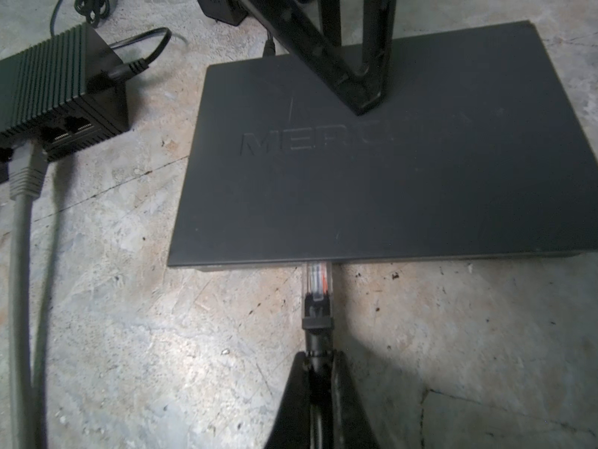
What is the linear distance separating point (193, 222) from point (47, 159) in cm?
13.6

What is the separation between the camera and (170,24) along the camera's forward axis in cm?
20.5

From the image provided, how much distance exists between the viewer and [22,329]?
12.8cm

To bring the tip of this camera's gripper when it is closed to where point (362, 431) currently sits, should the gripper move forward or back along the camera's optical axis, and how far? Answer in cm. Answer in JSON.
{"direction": "back", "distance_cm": 3.7}

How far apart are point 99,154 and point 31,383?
4.52 inches

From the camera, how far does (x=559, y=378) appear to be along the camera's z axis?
8.2cm

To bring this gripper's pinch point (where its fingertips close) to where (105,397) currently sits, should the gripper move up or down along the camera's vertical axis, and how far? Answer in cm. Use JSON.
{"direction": "down", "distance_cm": 1.9}

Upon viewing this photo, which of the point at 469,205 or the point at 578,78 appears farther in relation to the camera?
the point at 578,78

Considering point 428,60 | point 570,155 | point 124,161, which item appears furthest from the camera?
point 124,161

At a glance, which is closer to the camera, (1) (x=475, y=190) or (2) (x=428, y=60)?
(1) (x=475, y=190)

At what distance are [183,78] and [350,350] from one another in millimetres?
188

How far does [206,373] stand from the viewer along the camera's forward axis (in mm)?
109

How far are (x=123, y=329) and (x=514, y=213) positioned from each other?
168 millimetres

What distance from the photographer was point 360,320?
10.2 centimetres

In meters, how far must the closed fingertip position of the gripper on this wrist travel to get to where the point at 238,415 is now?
0.037

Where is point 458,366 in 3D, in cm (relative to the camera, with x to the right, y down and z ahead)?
(5.9, 4.9, 9.0)

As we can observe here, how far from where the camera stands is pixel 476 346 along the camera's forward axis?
0.090m

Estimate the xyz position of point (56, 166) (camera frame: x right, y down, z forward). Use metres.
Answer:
(-0.149, -0.034, 0.170)

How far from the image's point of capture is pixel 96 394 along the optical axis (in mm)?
116

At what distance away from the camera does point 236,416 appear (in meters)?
0.101

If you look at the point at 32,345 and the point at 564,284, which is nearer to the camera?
the point at 564,284

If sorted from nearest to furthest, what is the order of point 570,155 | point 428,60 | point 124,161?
1. point 570,155
2. point 428,60
3. point 124,161

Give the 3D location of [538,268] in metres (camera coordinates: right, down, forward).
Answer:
(0.097, 0.017, 0.095)

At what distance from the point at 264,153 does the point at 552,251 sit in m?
0.111

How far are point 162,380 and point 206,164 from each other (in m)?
0.088

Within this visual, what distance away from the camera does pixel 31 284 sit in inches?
5.65

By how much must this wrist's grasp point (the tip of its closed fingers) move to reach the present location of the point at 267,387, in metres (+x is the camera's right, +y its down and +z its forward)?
(-0.019, 0.011, 0.007)
